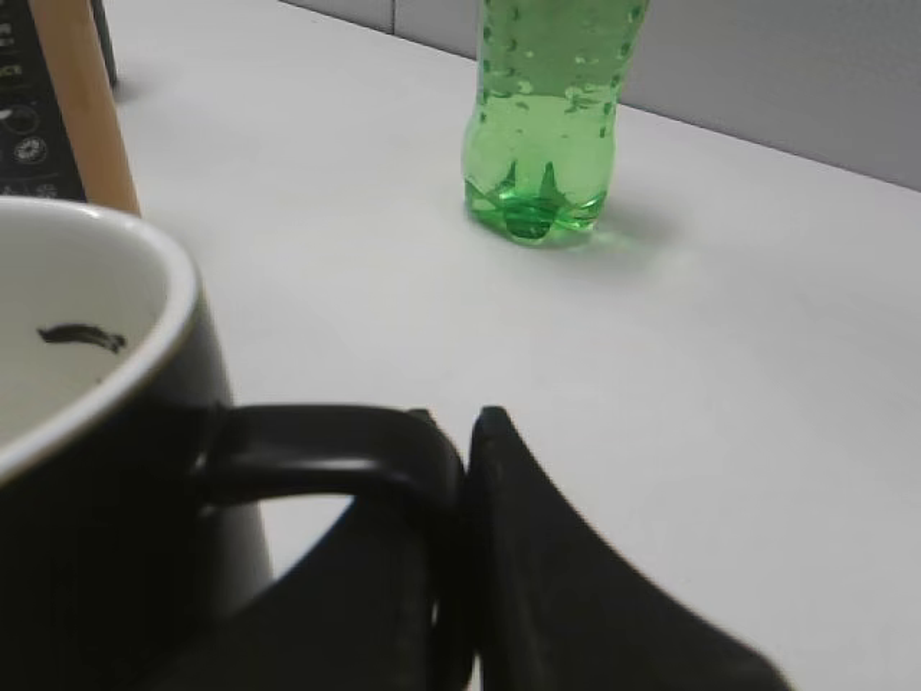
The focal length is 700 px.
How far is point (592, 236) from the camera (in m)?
0.297
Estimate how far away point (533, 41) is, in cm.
24.4
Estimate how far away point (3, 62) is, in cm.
19.6
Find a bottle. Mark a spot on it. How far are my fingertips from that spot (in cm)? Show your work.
Where the fingertips would meet: at (456, 467), depth: about 12.1 cm
Bottle: at (554, 56), depth: about 24.6 cm
Forward = object depth - fingertip depth = 24.6 - 12.1 = 12.5 cm
Right of the fingertips: about 3.3 cm
Down from the fingertips: about -11.7 cm
Straight-line distance = sqrt(forward^2 + right^2 + down^2) = sqrt(12.5^2 + 3.3^2 + (-11.7)^2) = 17.4 cm
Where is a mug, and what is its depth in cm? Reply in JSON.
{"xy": [135, 474], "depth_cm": 7.3}
